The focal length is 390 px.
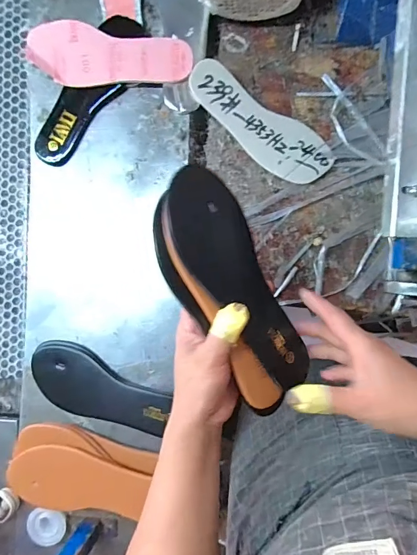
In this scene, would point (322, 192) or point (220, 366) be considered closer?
point (220, 366)

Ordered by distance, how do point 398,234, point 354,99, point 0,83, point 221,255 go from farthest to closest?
point 0,83 > point 354,99 > point 221,255 > point 398,234

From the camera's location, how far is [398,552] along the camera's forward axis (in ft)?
0.716

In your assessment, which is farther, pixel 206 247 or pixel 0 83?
pixel 0 83

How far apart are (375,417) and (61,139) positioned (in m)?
0.538

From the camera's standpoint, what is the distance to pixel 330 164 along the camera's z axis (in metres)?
0.543

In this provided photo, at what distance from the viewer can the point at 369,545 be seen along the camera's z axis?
8.88 inches

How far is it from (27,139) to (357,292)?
0.548 meters

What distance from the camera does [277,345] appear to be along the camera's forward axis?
0.369m

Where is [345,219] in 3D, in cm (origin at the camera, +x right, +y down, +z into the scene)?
(19.4, -8.3, 54.8)

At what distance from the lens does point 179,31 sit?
54.3 cm

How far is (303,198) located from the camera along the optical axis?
0.554 m

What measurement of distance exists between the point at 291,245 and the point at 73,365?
1.170 ft

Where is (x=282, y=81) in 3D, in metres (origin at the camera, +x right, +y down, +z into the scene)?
(0.107, -0.283, 0.557)

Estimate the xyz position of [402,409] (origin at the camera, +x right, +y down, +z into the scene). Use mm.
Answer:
(150, 102, 298)

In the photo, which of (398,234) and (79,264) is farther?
(79,264)

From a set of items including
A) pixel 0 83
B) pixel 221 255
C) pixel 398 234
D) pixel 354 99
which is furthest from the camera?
pixel 0 83

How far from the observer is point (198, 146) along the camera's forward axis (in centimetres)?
57.3

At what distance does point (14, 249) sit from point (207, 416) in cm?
44.1

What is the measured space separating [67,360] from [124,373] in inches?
3.30

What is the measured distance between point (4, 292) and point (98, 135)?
28.6 centimetres

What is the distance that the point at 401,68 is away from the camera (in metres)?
0.311

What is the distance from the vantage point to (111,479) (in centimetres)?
54.8
